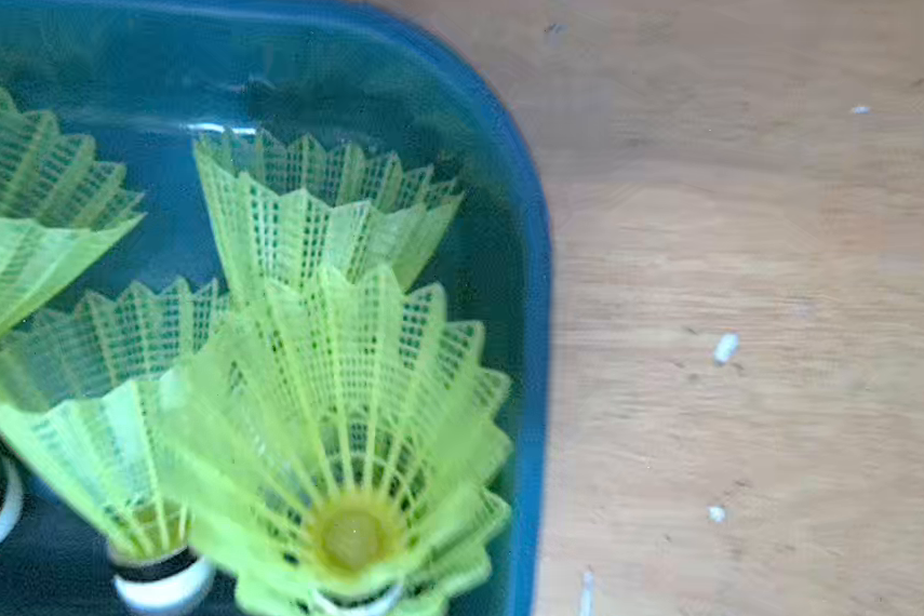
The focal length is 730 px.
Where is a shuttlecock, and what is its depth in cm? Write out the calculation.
Pixel: (343, 446)
Edge pixels: (181, 471), (510, 445)
Size in the image = √((510 - 181)² + (471 - 445)²) = 330 px
Actual size ≈ 6.4 cm
Distance from the camera = focal length · actual size / size in the image = 730 · 6.4 / 330 = 14.2 cm
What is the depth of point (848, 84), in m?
0.21
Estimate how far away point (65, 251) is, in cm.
16.4
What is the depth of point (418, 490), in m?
0.15
